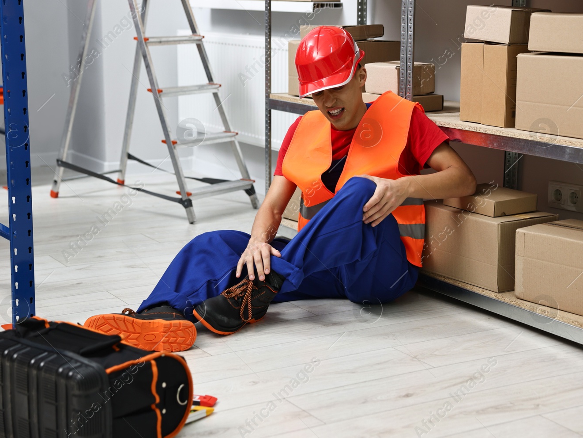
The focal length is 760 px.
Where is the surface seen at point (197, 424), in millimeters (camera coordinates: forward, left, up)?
(1700, 211, -462)

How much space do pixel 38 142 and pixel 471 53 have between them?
365cm

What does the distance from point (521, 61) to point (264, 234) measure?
2.98ft

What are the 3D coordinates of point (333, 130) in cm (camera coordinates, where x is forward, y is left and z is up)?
(247, -14, 29)

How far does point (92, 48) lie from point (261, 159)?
1321mm

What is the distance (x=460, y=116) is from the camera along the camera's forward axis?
2534 millimetres

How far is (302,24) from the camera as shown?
392cm

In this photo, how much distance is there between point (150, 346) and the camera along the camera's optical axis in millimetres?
2065

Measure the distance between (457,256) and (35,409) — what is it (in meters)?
1.44

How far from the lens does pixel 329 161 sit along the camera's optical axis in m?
2.41

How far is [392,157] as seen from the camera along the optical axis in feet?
7.63

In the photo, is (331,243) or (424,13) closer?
(331,243)

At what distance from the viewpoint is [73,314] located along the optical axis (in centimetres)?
244

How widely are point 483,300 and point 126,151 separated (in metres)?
2.56

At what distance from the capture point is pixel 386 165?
232 cm

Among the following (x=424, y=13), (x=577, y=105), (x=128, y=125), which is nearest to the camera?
(x=577, y=105)

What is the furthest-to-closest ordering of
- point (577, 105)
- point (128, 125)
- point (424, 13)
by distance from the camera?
point (128, 125) > point (424, 13) > point (577, 105)

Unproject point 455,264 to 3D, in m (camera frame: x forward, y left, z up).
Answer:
(2.48, -0.53, -0.15)

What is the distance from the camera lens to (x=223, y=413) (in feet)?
5.76

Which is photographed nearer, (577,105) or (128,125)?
(577,105)

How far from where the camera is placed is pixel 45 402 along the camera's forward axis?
58.4 inches

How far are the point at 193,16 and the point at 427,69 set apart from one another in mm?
1735

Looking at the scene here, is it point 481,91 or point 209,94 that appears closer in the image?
point 481,91
